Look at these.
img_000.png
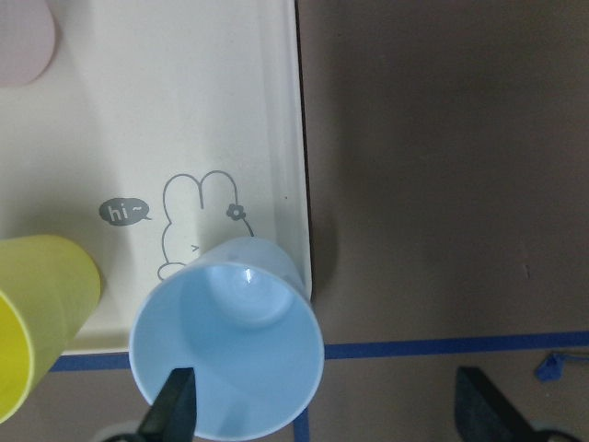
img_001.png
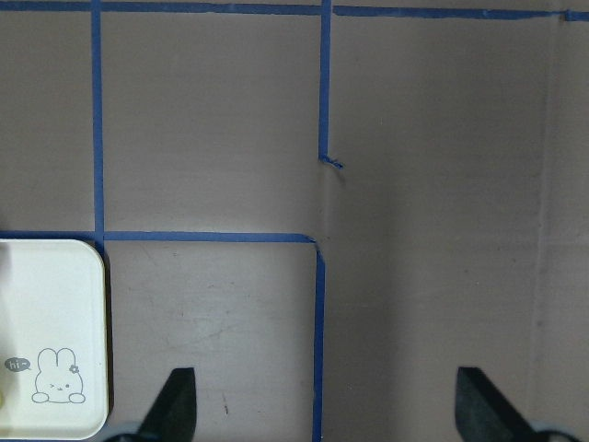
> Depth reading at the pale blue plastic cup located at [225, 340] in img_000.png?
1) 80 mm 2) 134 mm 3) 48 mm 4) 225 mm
4)
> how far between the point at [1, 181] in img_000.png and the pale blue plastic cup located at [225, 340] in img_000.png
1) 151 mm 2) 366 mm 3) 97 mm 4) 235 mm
1)
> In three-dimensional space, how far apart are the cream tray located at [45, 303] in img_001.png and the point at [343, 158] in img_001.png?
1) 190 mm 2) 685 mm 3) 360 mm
3)
